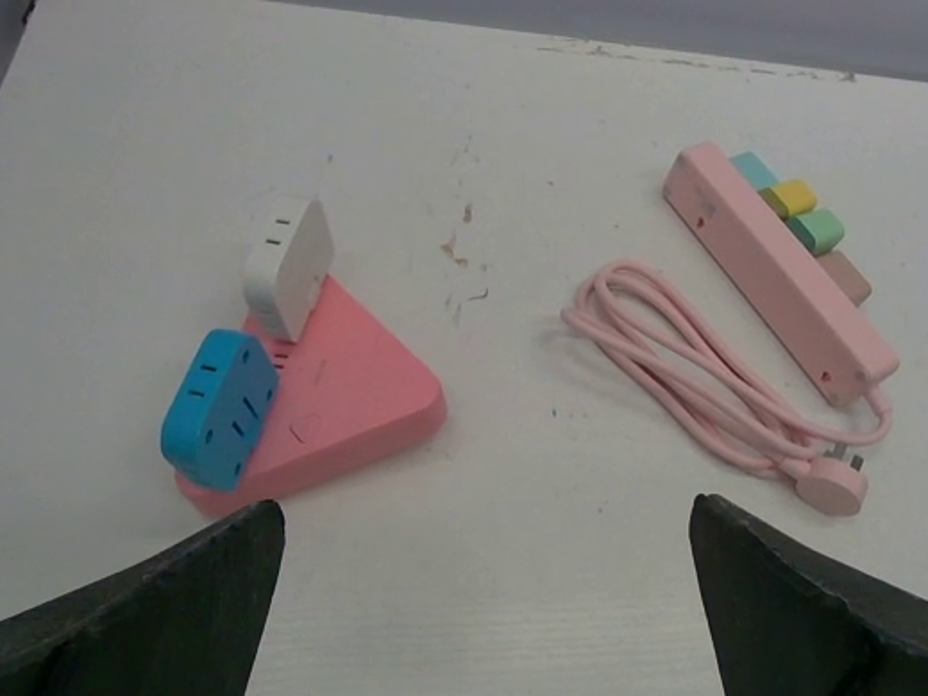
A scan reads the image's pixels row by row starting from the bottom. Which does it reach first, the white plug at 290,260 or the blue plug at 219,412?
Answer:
the blue plug
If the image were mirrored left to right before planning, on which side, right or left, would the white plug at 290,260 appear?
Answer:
right
